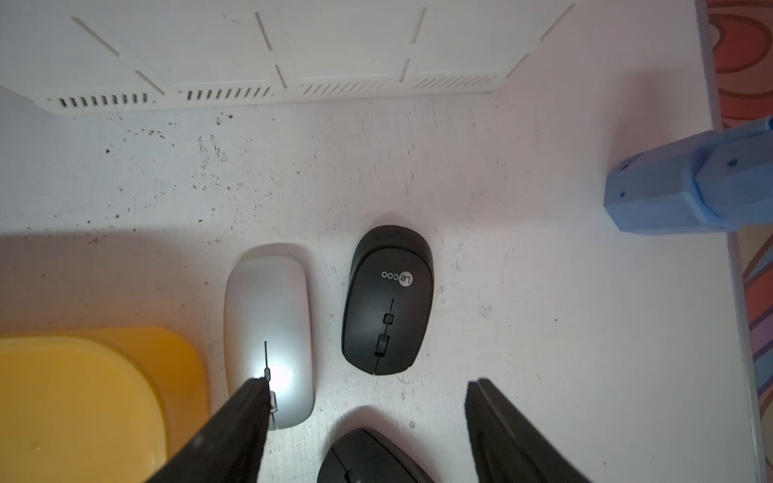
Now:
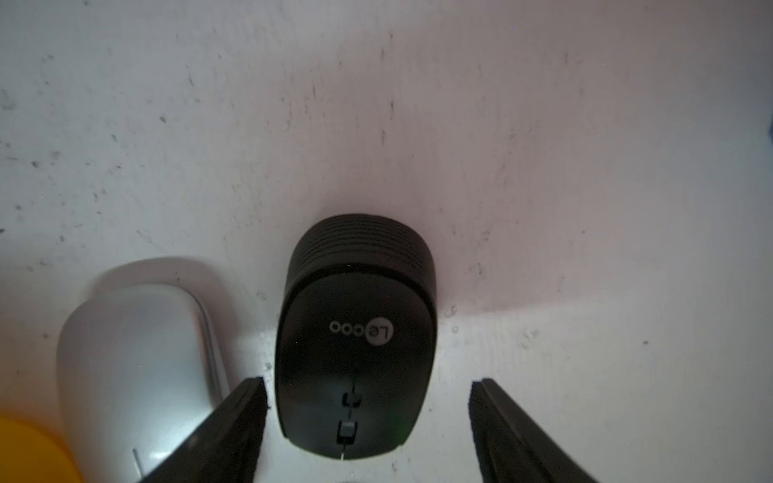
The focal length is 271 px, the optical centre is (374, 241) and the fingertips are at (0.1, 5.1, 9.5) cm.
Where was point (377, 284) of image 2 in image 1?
[406, 255]
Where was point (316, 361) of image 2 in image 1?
[371, 294]
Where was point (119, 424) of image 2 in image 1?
[258, 327]
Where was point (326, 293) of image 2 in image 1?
[381, 257]
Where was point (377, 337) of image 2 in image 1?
[405, 281]
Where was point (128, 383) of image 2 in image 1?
[265, 304]
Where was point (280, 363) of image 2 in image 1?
[351, 296]
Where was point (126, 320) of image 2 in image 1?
[266, 272]
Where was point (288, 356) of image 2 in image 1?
[356, 291]
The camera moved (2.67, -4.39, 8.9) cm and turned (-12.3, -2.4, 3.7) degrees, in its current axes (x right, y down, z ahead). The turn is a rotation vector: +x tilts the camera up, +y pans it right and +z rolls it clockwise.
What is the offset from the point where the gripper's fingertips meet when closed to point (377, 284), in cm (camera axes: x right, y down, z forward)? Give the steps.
Same point in image 1: (406, 255)
Lens distortion: small
Corrected for the turn = (406, 255) rotated by (12.3, 2.4, -3.7) degrees = (417, 194)
Shift in y = 194 - 284 = -90 px
Pixels from centre = 194 - 241 = -47 px
Depth = (focal length * move down - pixels from centre * move ahead) / shift = (271 * (-4.39) - (-47) * 8.9) / (-90) = (-1189.69 - (-418.3)) / (-90) = -771.39 / (-90) = 8.6 cm
Right of the camera = (x - centre x) * depth / focal length = (377 - 374) * 8.6 / 271 = 0.1 cm
Down from the camera = (y - centre y) * depth / focal length = (284 - 241) * 8.6 / 271 = 1.4 cm
Offset = (right, down, depth) - fingertips = (0.1, 1.4, 8.6) - (0.1, 5.1, 9.5) = (0.0, -3.7, -0.9) cm
Between the fingers? no
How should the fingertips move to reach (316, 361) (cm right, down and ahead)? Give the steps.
Same point in image 1: (371, 294)
Lens distortion: small
Corrected for the turn = (371, 294) rotated by (12.3, 2.4, -3.7) degrees = (384, 235)
Shift in y = 235 - 361 = -126 px
Pixels from centre = 235 - 241 = -6 px
Depth = (focal length * move down - pixels from centre * move ahead) / shift = (271 * (-4.39) - (-6) * 8.9) / (-126) = (-1189.69 - (-53.4)) / (-126) = -1136.29 / (-126) = 9.0 cm
Right of the camera: about -1.9 cm
Down from the camera: about 3.7 cm
Offset = (right, down, depth) - fingertips = (-1.9, 3.7, 9.0) - (0.1, 5.1, 9.5) = (-2.0, -1.4, -0.5) cm
Between the fingers? maybe
